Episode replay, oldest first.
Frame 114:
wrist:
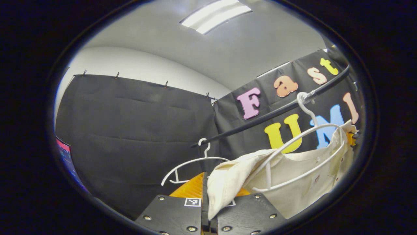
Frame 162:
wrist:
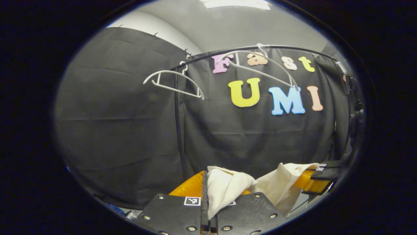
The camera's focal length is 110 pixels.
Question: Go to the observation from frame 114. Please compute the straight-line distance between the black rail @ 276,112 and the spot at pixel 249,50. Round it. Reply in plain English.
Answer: roughly 2.7 meters

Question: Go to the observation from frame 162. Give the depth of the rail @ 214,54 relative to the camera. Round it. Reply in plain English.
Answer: Estimated at 0.4 meters.

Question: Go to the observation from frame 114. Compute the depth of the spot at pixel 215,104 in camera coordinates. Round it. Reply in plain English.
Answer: It's 1.5 meters away.

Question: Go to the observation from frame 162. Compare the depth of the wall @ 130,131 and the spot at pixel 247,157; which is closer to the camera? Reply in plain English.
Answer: The wall @ 130,131, I think.

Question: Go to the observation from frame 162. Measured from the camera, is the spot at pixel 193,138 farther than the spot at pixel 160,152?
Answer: Yes

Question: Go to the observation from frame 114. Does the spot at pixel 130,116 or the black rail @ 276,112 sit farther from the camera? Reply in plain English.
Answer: My answer is the spot at pixel 130,116.

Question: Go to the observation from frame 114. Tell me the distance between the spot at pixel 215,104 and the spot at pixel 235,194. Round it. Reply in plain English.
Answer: Roughly 1.5 meters in a straight line.

